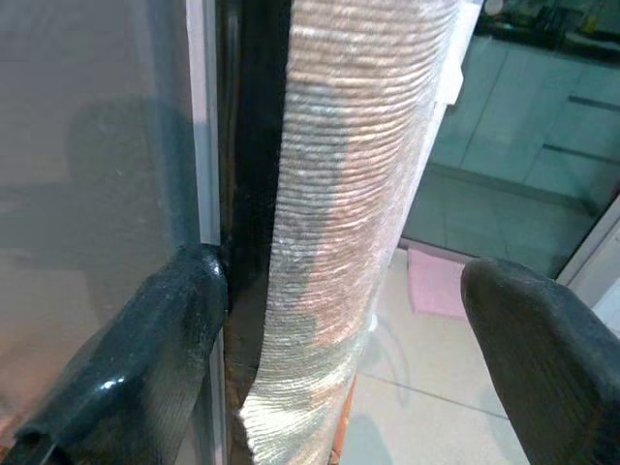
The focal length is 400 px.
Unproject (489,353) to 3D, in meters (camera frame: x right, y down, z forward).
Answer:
(0.040, 0.027, 0.090)

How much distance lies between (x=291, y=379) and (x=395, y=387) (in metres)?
0.92

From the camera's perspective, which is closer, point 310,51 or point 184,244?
point 310,51

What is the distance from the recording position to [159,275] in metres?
0.08

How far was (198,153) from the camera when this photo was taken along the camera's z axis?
3.21 inches

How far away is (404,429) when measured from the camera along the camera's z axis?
2.944ft

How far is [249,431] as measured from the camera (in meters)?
0.13

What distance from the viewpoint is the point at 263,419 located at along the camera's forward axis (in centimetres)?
13.0

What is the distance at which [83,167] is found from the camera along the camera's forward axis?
0.293 feet

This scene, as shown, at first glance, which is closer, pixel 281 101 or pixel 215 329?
pixel 281 101

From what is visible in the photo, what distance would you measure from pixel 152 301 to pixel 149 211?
0.03 metres

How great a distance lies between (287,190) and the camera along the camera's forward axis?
7.3 cm

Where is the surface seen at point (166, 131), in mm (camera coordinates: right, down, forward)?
(-31, -22, 81)

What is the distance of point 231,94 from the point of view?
6.6cm

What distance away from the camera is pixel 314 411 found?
140 millimetres

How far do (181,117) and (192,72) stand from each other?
10mm

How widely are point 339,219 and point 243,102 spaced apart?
0.03 meters

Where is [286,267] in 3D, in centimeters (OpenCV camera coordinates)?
(-0.6, 0.7, 8.6)

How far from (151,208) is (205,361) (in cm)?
3.8

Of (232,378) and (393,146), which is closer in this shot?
(393,146)

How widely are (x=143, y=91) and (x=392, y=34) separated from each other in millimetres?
48
